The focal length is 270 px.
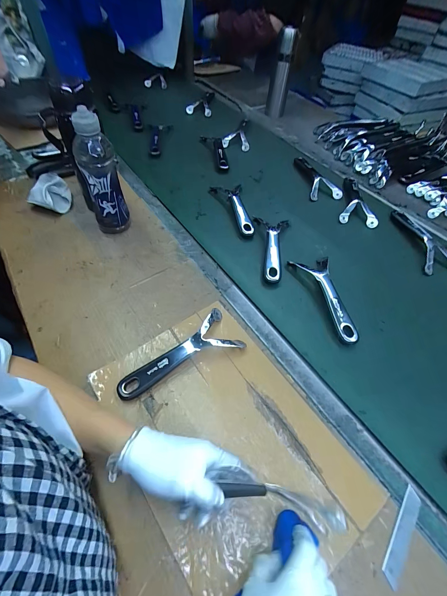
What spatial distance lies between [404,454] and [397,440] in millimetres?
17

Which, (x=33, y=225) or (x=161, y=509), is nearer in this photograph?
(x=161, y=509)

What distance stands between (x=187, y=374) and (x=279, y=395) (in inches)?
5.61

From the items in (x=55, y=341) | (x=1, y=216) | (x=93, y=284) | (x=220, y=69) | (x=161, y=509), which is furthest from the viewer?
(x=220, y=69)

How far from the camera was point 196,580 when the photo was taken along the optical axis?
11.52 inches

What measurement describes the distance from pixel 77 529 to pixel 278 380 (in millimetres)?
292

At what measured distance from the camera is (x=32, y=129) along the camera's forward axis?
848mm

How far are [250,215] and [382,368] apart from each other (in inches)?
16.35

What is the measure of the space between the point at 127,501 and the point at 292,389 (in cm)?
26.2

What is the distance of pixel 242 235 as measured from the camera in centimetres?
60.9

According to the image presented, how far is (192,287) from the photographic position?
1.719 feet

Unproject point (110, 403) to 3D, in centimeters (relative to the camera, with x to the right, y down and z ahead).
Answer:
(-16.4, 15.3, 39.7)

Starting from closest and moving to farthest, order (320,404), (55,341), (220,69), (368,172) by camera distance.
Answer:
(320,404), (55,341), (368,172), (220,69)

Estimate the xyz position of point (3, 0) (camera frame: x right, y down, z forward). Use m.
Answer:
(-0.696, -0.939, 0.863)

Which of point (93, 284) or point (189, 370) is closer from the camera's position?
point (189, 370)

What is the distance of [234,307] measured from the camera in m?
0.501

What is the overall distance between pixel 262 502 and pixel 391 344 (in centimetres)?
32.4

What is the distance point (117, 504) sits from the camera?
1.081ft

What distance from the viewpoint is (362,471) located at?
0.357 metres

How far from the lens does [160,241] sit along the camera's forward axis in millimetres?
591

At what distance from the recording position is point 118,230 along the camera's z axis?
597 millimetres

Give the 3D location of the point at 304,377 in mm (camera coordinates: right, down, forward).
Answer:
(126, 125, 427)

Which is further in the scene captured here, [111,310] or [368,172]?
[368,172]
